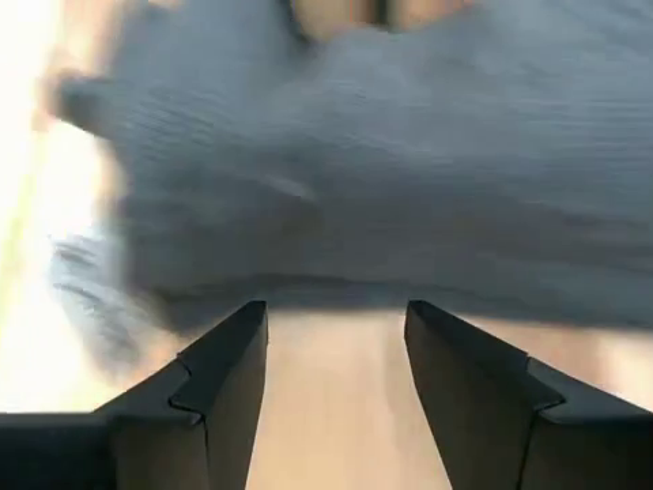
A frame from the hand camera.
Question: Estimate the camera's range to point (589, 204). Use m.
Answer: 0.130

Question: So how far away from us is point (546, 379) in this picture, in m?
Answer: 0.069

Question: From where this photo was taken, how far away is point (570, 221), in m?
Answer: 0.131

